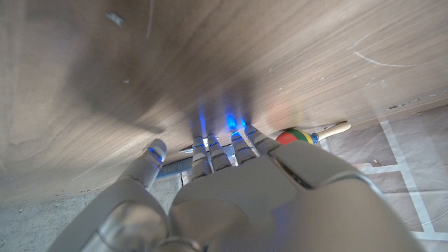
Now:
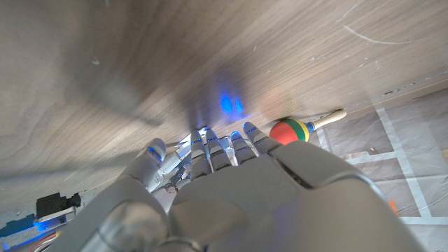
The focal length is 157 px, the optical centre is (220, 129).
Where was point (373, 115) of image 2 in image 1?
[377, 127]
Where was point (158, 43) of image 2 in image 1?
[184, 66]
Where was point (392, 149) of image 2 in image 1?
[395, 162]
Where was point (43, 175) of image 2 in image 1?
[53, 175]
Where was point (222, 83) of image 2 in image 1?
[235, 98]
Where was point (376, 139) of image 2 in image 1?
[380, 151]
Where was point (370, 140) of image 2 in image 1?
[373, 152]
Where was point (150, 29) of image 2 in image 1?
[179, 55]
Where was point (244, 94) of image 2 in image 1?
[254, 108]
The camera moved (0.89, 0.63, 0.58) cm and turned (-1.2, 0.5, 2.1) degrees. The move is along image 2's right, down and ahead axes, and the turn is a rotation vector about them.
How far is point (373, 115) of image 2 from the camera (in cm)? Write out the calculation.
Same point in image 1: (377, 127)
Lens distortion: small
With the camera's turn undone = (377, 127) rotated by (1.2, -0.5, -2.1) degrees = (374, 118)
Parallax in y = 118 - 115 = 3 px, too small to triangulate
Depth by eye ≈ 48.8 cm
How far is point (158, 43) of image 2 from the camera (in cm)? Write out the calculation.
Same point in image 1: (184, 66)
Lens distortion: small, but non-square pixels can throw off triangulation
Depth by eye ≈ 7.2 cm
